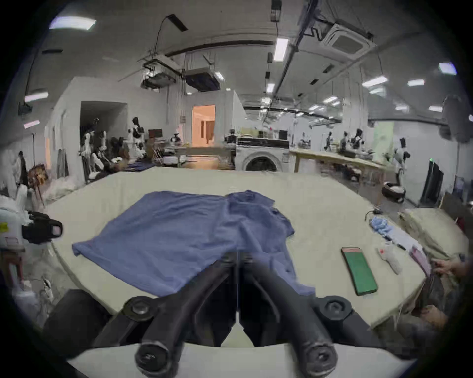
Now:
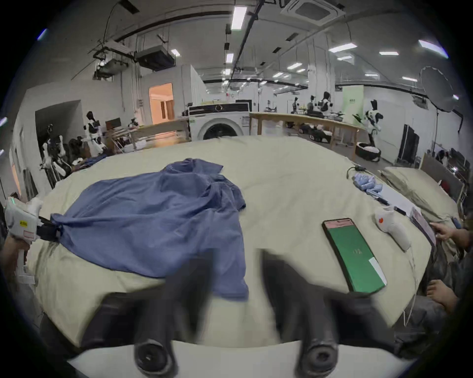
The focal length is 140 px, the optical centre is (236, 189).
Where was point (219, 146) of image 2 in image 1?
[267, 181]
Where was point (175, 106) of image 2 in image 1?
[215, 128]
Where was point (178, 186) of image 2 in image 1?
[246, 212]
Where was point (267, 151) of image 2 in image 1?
[305, 191]
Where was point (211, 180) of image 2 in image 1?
[271, 211]
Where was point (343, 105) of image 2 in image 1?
[374, 142]
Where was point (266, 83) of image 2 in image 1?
[302, 114]
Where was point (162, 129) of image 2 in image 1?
[207, 151]
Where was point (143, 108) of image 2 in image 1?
[185, 125]
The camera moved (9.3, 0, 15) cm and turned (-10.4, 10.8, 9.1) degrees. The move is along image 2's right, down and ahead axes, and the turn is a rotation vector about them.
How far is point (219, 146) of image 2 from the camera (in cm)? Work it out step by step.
Same point in image 1: (267, 181)
Lens distortion: small
Corrected for the turn = (267, 181) rotated by (10.4, -10.8, -9.1) degrees = (237, 153)
Shift in x = 237 - 219 = 18 px
Pixels from centre = 237 - 236 = 1 px
Depth = (focal length · move right - pixels from centre · move ahead) / shift = (140 · 9.3 - 1 · 15) / 18 = (1302 - 15) / 18 = 1287 / 18 = 71.5 cm
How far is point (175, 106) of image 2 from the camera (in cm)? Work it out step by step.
Same point in image 1: (215, 128)
Lens distortion: too large to triangulate
Depth ≈ 499.5 cm
